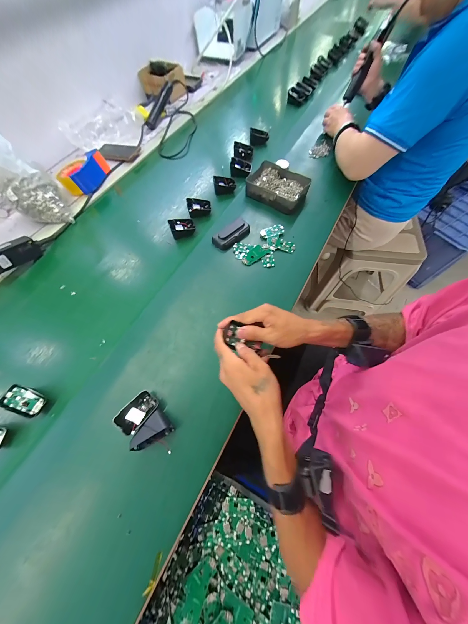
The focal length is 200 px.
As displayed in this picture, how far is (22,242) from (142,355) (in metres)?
0.45

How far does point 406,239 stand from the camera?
2.714 ft

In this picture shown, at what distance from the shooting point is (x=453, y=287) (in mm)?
285

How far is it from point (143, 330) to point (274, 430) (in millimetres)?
349

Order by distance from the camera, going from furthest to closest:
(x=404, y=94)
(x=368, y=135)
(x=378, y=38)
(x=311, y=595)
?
(x=378, y=38)
(x=368, y=135)
(x=404, y=94)
(x=311, y=595)

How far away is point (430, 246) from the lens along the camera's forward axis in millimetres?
1060

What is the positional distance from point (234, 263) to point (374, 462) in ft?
1.44

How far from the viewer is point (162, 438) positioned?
0.36 metres

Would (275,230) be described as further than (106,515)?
Yes

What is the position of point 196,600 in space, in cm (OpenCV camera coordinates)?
(-6.9, 52.5, 36.7)

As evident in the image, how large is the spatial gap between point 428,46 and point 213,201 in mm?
550

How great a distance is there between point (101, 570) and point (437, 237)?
1643 mm

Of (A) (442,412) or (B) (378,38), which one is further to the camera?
(B) (378,38)

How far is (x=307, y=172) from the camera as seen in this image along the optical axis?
651 mm

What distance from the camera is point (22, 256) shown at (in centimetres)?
52.7

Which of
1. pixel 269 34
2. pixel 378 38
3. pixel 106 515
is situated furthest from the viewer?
pixel 269 34

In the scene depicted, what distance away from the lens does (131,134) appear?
2.744ft

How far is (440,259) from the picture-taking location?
3.641 ft

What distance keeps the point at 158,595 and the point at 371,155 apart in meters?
1.06

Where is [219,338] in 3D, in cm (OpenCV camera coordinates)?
(-2.3, 4.2, 31.6)

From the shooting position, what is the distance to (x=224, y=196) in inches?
24.48

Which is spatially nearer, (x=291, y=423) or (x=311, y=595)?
(x=311, y=595)

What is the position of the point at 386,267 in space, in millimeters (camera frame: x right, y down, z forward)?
(651, -189, 857)
